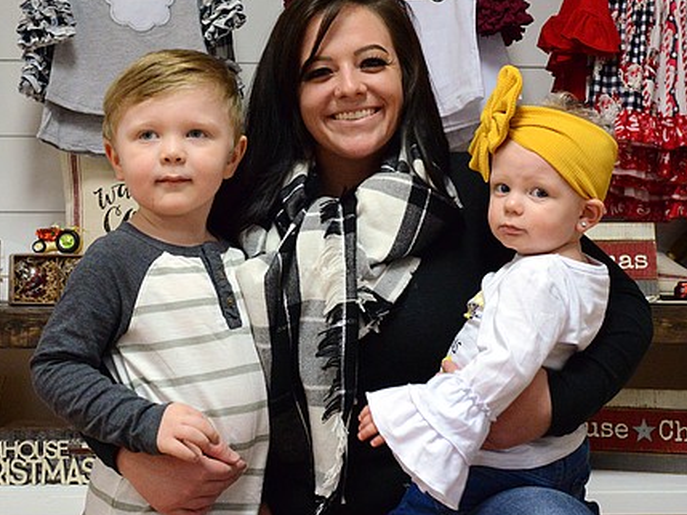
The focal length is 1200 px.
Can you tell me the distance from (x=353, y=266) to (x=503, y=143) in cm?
25

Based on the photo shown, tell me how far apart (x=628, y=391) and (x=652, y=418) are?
7 cm

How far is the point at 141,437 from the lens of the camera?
1.35m

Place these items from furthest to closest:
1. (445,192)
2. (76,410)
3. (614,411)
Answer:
(614,411) → (445,192) → (76,410)

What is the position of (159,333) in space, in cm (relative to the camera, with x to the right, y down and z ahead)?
(-22, 9, 145)

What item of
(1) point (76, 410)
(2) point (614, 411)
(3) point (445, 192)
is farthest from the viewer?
(2) point (614, 411)

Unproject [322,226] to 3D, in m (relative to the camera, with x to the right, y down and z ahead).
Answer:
(-0.03, -0.04, 1.59)

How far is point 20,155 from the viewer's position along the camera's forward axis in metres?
2.87

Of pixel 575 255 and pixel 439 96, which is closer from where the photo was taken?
pixel 575 255

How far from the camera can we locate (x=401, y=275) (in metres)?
1.61

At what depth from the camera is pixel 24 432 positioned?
7.88 feet

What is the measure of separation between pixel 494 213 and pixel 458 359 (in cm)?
19

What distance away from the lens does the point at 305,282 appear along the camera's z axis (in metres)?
1.56

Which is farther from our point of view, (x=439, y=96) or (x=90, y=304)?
(x=439, y=96)

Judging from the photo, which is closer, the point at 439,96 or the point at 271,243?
the point at 271,243

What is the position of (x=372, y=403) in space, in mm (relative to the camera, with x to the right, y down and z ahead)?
(35, 176, 1447)

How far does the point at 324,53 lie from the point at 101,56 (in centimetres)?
117

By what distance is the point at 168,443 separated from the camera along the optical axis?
1.33 metres

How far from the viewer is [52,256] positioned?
250 centimetres

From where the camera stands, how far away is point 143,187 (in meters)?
1.49

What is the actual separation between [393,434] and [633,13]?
1.58 meters

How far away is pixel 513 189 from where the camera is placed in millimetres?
1510

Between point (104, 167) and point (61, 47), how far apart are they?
0.91 feet
